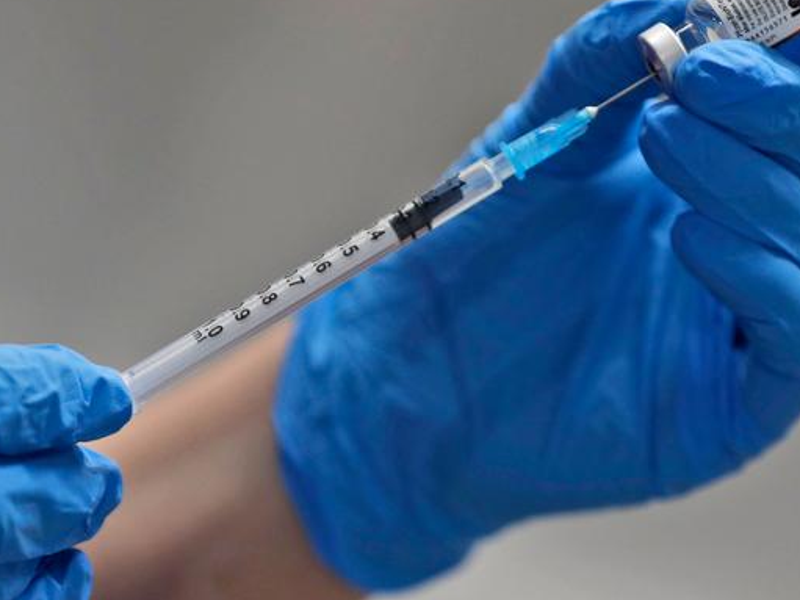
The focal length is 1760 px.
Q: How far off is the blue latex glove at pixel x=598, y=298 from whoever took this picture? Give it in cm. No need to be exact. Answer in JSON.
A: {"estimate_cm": 40}
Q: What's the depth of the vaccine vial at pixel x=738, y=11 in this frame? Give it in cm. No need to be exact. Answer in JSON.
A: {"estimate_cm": 33}
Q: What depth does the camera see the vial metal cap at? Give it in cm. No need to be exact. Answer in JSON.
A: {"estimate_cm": 34}
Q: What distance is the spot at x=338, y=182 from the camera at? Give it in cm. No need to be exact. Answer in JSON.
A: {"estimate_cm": 53}
